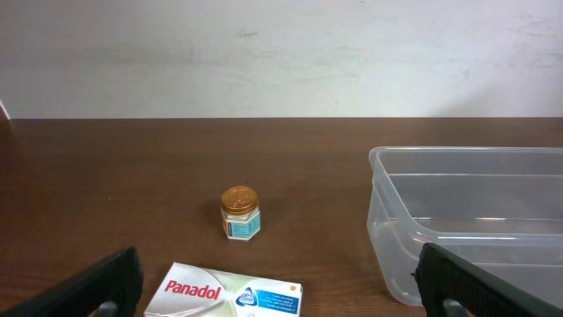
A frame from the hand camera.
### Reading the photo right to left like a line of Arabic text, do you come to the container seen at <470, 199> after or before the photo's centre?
before

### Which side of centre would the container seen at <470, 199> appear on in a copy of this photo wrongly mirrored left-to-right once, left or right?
left

